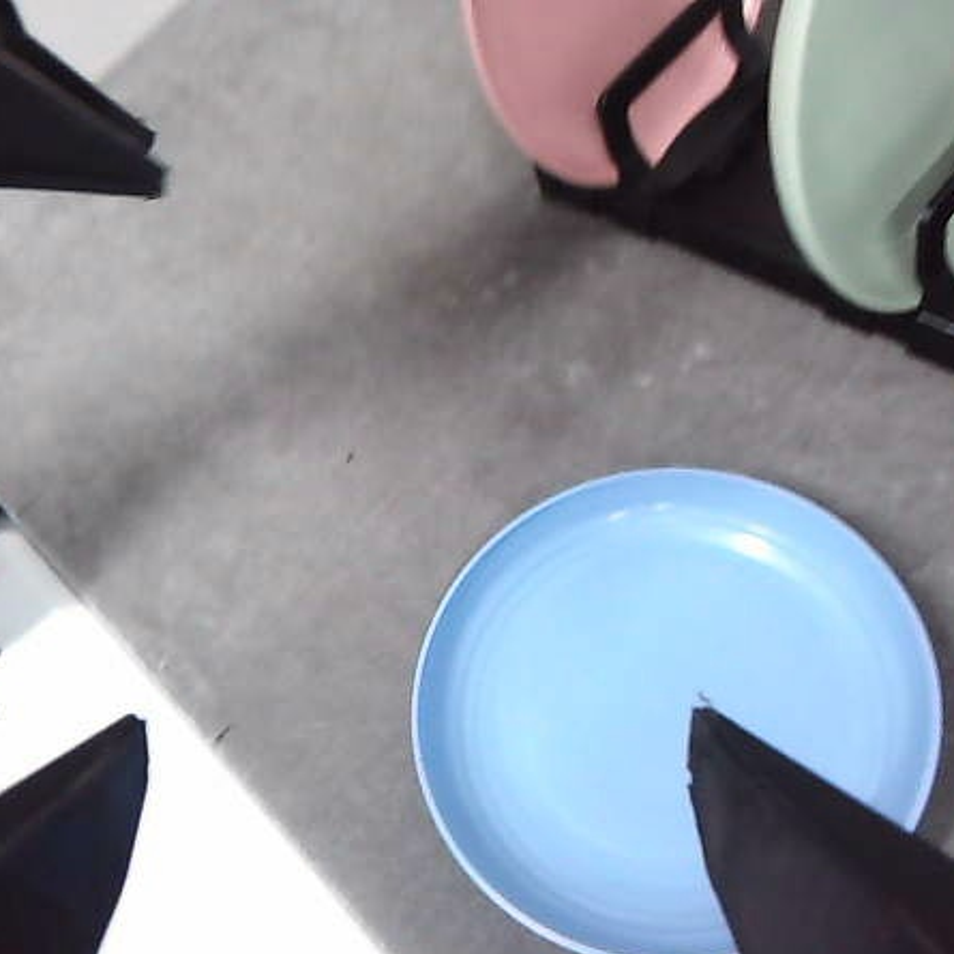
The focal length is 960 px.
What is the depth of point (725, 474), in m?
0.413
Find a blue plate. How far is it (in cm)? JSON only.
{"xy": [646, 594], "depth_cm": 41.8}
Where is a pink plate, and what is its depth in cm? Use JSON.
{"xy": [545, 54], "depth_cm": 48.6}
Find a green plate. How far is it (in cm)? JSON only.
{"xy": [888, 86], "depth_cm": 38.3}
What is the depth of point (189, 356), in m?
0.610
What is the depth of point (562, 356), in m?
0.508
